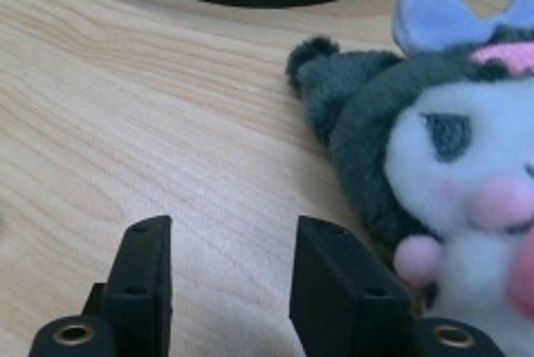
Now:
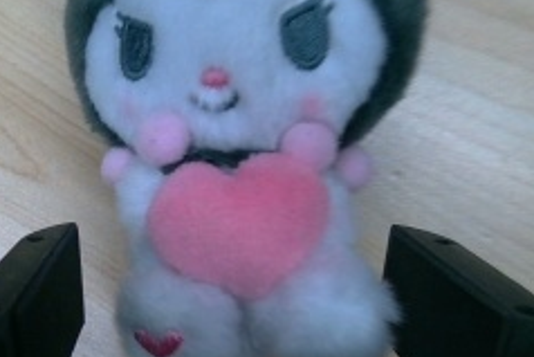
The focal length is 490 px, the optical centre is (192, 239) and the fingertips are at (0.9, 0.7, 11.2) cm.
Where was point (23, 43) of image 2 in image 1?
[249, 185]
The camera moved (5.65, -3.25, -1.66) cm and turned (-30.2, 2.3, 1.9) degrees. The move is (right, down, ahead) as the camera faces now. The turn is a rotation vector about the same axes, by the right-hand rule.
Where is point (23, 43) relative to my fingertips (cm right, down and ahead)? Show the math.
In image 1: (249, 185)
Lens distortion: small
With the camera's turn undone = (249, 185) rotated by (30.2, -2.3, -1.9) degrees = (232, -125)
Disparity in x = 232 - 23 = 209 px
Pixels from centre = 232 - 192 = 40 px
Depth = (focal length · move right - pixels from centre · move ahead) / disparity = (490 · 5.65 - 40 · (-1.66)) / 209 = (2768.5 - (-66.4)) / 209 = 2834.9 / 209 = 13.6 cm
Right of the camera = (x - centre x) · depth / focal length = (23 - 192) · 13.6 / 490 = -4.7 cm
Down from the camera = (y - centre y) · depth / focal length = (43 - 239) · 13.6 / 490 = -5.4 cm
From the fingertips = (right, down, depth) - fingertips = (-4.7, -5.4, 13.6) - (0.9, 0.7, 11.2) = (-5.6, -6.1, 2.4) cm
If I closed now, would that point be between the fingertips? no
